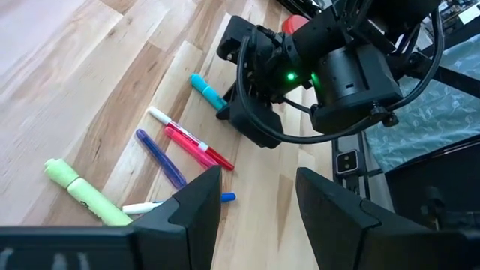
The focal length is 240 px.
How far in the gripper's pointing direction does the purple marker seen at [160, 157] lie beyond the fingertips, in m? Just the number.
0.17
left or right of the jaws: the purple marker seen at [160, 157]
left
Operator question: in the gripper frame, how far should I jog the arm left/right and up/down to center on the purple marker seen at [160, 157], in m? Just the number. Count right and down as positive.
(-0.11, 0.07)
